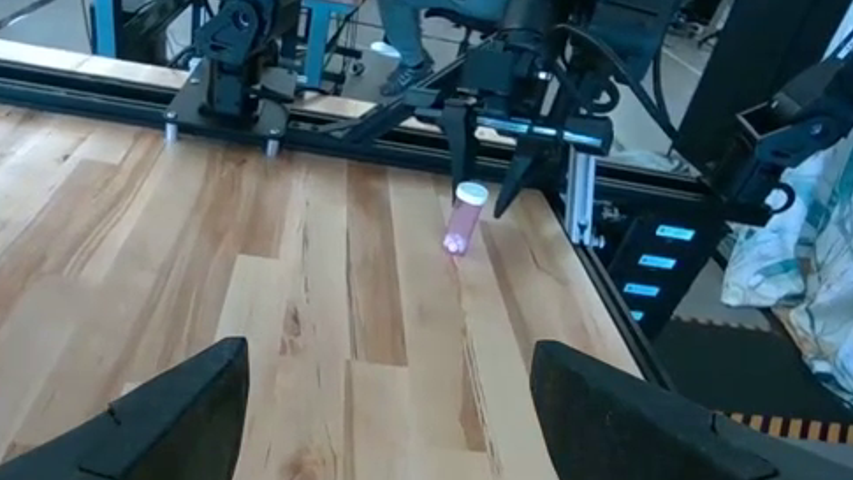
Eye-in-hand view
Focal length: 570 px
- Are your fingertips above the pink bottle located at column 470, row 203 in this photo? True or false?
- False
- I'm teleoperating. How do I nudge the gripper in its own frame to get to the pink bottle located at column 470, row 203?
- Right: 0.092 m, down: 0.059 m, forward: 0.384 m
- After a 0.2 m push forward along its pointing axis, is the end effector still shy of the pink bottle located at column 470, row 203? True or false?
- True
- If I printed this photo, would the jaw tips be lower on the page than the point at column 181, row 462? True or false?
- False
